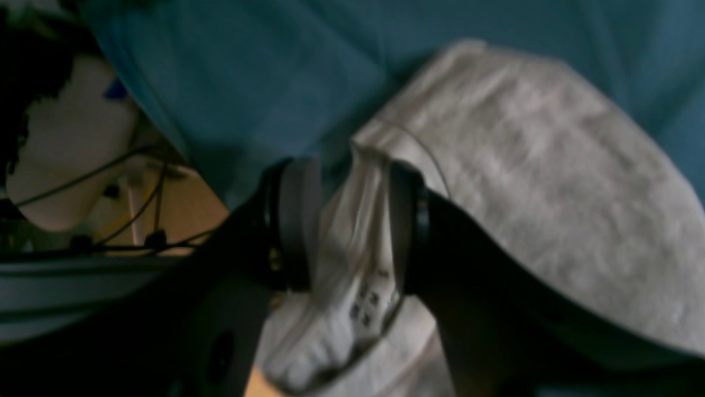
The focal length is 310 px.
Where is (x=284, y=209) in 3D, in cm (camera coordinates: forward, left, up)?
(8.7, 1.9, -0.3)

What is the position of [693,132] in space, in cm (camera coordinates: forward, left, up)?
(16.1, -17.8, 3.4)

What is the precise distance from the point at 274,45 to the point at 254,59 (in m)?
0.023

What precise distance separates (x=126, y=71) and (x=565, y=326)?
41.8 centimetres

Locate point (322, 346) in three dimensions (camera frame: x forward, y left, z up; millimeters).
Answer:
(197, 19, -93)

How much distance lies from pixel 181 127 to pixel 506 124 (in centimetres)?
27.7

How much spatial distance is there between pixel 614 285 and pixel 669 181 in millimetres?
61

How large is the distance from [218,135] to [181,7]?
145mm

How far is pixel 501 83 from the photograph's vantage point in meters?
0.193

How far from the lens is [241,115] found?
27.0 cm

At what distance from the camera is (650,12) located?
0.174 metres

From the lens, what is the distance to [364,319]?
195mm

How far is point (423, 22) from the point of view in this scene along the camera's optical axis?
0.719 feet

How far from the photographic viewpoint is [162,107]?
12.09 inches

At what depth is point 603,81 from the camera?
178 mm

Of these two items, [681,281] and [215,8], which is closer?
[681,281]

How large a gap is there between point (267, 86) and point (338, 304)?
18.5 cm

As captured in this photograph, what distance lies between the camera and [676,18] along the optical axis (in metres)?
0.168

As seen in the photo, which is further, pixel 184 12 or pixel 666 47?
pixel 184 12

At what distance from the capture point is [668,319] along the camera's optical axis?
15.6 cm

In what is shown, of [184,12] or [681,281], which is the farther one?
[184,12]
